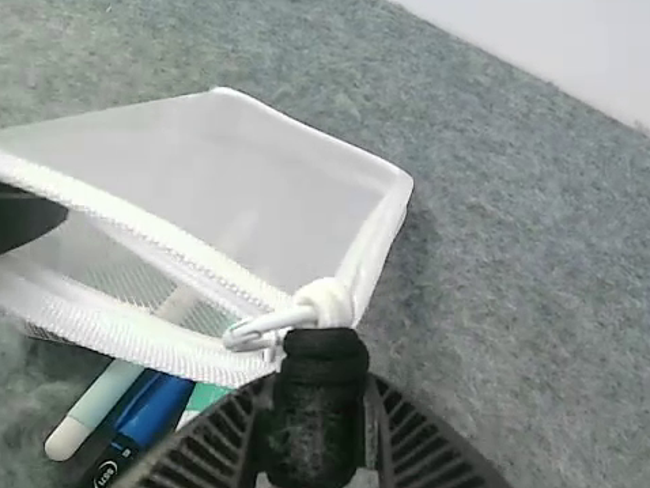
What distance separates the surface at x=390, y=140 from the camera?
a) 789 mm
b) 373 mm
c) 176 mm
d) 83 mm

b)

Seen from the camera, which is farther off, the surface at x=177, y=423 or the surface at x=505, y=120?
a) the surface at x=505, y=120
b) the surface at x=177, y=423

a)

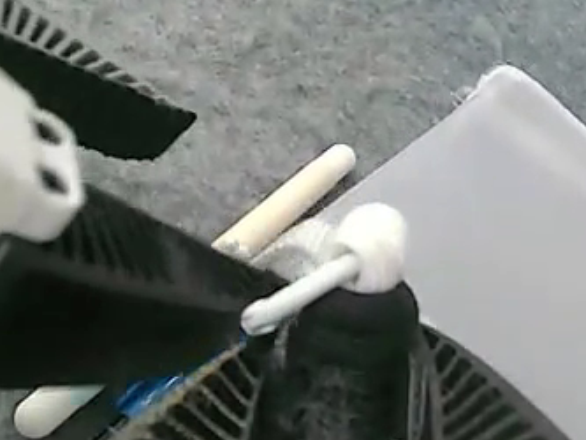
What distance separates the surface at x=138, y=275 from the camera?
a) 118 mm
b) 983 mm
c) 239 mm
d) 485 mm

a)

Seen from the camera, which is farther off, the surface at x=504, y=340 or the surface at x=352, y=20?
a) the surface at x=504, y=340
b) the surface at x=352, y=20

b)

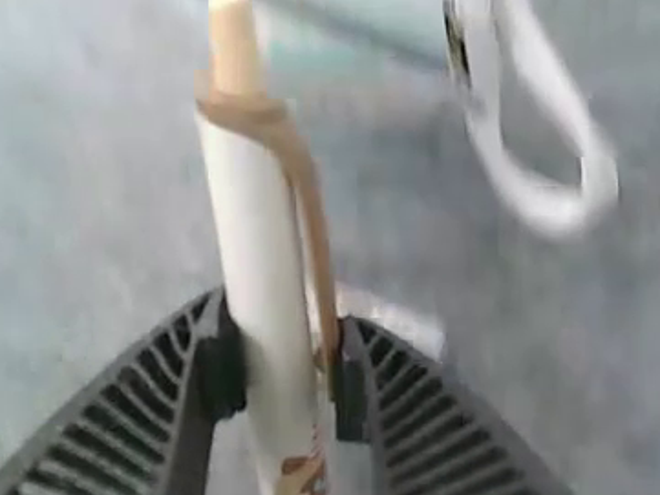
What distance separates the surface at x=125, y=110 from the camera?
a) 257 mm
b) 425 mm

b)

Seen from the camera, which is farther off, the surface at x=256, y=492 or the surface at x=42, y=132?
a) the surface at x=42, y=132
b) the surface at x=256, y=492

a)

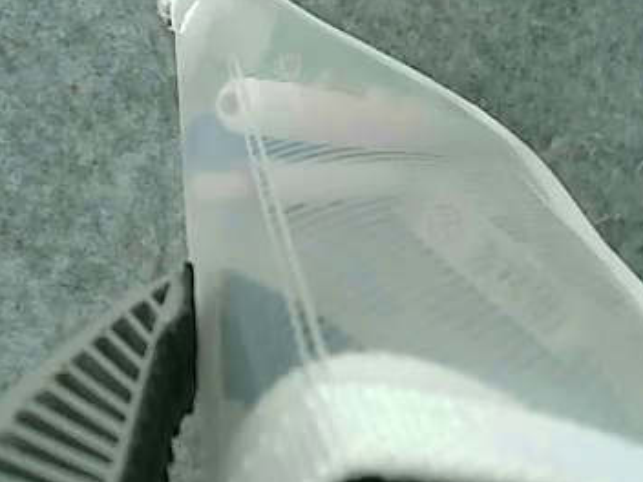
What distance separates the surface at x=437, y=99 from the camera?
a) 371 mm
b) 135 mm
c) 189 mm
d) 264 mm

d)

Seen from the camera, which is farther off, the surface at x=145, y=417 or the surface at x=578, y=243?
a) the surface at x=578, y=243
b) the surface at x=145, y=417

a)

